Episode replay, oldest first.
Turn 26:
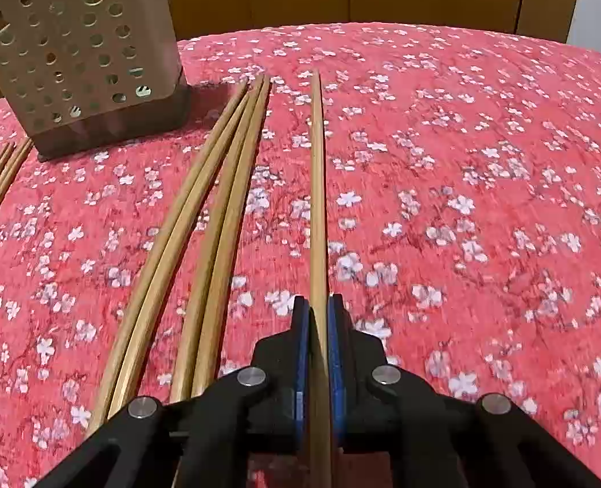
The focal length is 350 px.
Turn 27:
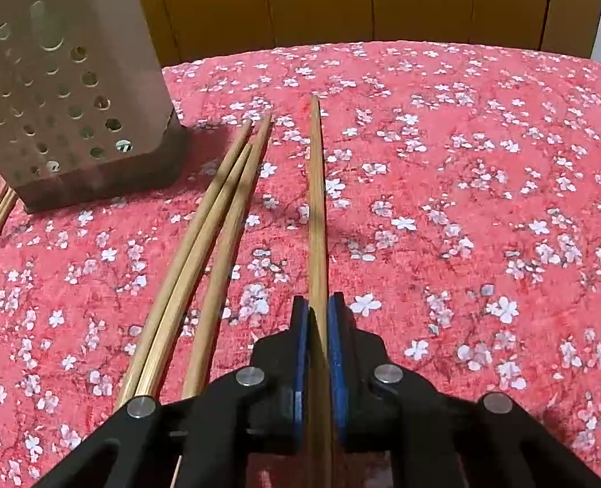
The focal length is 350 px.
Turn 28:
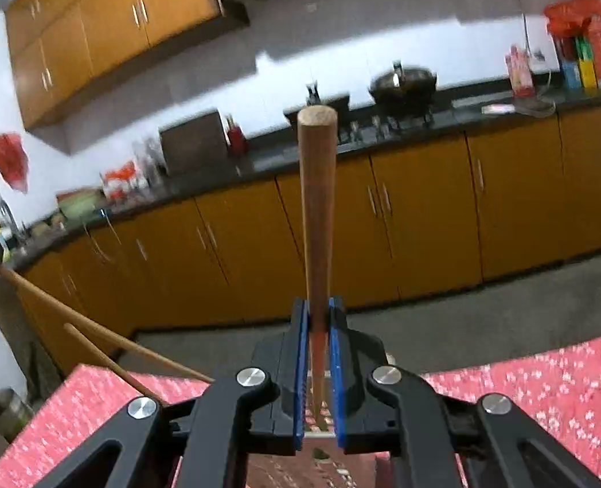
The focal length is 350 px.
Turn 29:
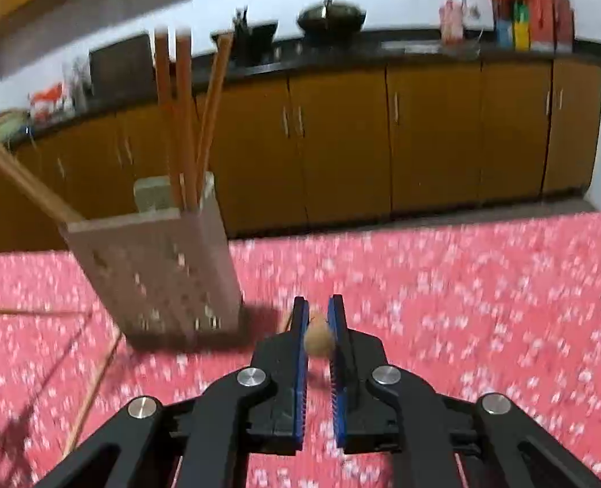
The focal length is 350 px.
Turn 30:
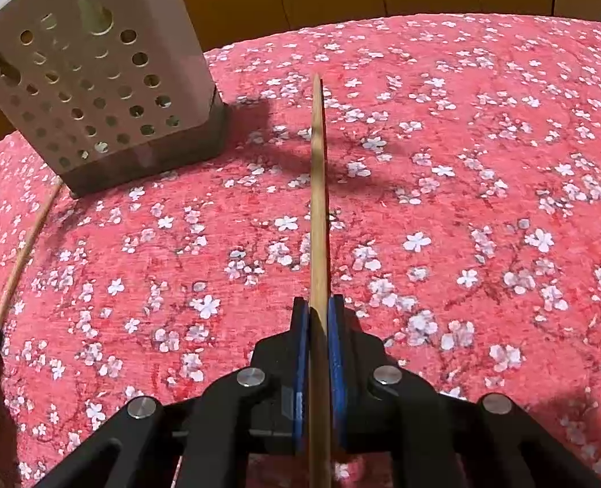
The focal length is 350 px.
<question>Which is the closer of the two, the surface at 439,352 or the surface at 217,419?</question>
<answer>The surface at 217,419</answer>
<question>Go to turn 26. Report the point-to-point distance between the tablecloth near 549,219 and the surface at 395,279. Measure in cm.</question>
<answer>9.1 centimeters</answer>
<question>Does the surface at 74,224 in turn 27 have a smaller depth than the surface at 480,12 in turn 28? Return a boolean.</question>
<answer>True</answer>
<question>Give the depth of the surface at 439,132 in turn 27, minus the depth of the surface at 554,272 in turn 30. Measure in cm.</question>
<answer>7.0 centimeters</answer>
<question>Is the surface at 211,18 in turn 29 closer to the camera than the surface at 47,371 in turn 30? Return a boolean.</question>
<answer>False</answer>
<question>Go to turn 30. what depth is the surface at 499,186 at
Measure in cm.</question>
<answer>14.8 centimeters</answer>
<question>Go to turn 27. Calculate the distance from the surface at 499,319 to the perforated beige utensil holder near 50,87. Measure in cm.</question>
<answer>22.3 centimeters</answer>
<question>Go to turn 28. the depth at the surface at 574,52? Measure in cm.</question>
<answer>120.8 centimeters</answer>
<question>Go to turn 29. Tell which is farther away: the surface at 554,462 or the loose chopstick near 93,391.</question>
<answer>The loose chopstick near 93,391</answer>
